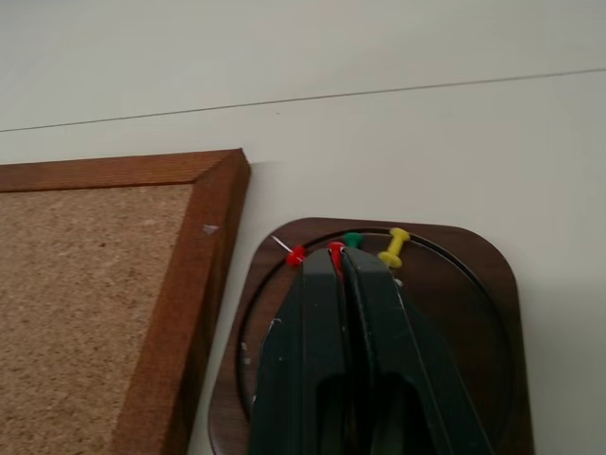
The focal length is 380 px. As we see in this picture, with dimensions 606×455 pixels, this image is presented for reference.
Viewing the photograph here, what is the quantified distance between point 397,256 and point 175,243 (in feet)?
0.325

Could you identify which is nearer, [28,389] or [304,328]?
[304,328]

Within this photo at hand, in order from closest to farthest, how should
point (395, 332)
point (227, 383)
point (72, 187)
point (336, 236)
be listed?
1. point (395, 332)
2. point (227, 383)
3. point (336, 236)
4. point (72, 187)

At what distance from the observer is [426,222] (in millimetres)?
161

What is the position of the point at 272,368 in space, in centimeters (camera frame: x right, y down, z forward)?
(-0.4, 2.3, 6.1)

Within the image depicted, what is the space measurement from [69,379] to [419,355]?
14.3cm

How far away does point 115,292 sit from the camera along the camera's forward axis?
0.165 m

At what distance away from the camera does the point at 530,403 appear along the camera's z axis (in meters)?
0.116

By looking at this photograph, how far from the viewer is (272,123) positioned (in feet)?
0.730

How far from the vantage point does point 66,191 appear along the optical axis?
0.212 metres

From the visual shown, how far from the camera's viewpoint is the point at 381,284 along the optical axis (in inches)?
2.91

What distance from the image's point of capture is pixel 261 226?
18.2 cm

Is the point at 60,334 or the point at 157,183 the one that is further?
the point at 157,183

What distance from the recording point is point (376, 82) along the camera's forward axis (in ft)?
0.730

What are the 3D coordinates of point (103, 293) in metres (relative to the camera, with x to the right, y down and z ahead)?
(-0.088, 0.029, 0.166)

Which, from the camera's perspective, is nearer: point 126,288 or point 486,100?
point 126,288

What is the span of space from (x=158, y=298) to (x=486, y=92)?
0.195 m

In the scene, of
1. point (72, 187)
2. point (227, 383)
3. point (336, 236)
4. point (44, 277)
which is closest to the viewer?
point (227, 383)

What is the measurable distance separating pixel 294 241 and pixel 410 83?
0.127m

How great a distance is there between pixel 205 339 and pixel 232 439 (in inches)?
1.66

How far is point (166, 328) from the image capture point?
0.147 metres

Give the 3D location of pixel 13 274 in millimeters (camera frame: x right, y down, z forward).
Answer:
(-140, 23, 181)

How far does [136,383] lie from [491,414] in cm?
12.1
